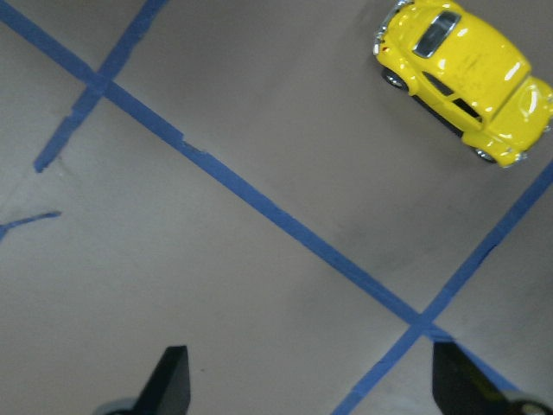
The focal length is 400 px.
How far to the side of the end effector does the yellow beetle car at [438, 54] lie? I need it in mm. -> 69 millimetres to the right.
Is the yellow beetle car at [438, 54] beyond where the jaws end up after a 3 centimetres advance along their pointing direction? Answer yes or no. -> Yes.
